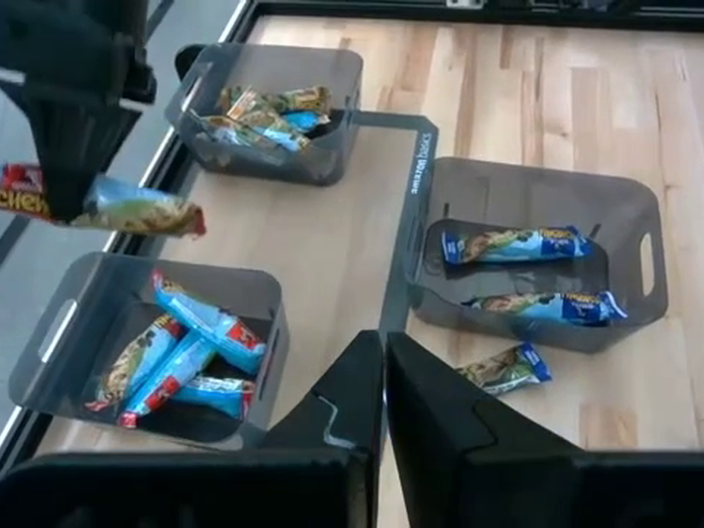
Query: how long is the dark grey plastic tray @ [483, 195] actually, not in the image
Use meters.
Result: approx. 0.216 m
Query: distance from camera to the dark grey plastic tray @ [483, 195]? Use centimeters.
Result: approx. 45.9 cm
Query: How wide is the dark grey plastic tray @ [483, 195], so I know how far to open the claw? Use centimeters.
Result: approx. 15.2 cm
